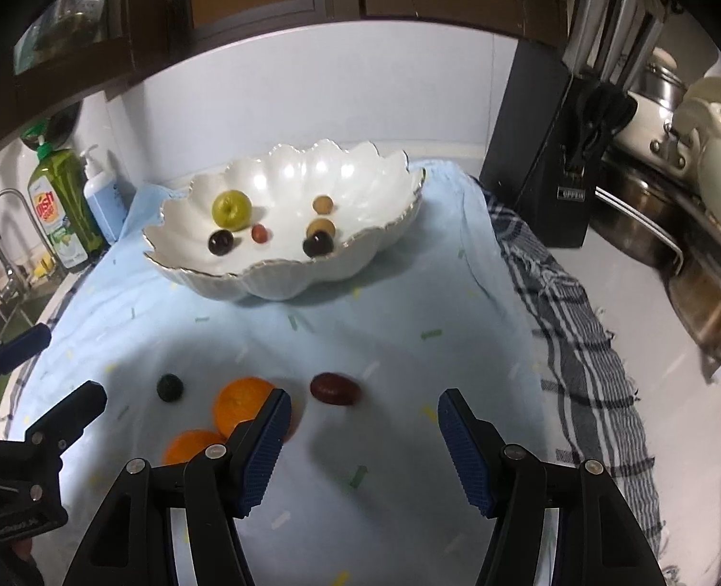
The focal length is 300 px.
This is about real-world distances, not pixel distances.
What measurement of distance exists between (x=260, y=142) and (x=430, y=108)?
245 mm

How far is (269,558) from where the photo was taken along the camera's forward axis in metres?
0.101

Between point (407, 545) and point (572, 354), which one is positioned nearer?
point (407, 545)

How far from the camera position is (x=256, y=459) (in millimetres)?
73

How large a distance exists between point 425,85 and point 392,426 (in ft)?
1.326

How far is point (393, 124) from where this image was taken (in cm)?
36.7

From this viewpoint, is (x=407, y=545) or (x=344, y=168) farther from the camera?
(x=344, y=168)

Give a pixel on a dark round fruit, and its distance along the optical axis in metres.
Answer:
(170, 387), 0.173 metres

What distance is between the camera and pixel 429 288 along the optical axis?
235 mm

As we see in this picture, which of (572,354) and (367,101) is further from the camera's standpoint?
(367,101)

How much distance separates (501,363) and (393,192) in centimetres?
19.7

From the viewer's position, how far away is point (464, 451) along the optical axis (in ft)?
0.263

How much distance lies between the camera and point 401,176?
11.42 inches

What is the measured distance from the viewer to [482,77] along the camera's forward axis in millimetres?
307

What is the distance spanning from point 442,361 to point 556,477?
12.4 cm

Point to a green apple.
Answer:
(232, 210)

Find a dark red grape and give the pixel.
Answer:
(334, 389)

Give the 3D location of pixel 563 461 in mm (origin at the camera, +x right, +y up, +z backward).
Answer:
(123, -99, -125)

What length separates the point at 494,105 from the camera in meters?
0.336

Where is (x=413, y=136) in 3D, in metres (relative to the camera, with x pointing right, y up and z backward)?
(0.076, 0.227, -0.380)

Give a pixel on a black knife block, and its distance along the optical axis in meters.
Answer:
(547, 152), 0.221 meters

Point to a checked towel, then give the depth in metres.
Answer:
[590, 396], 0.154 metres

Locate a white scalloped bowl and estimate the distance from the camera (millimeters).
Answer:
[284, 281], 186 millimeters
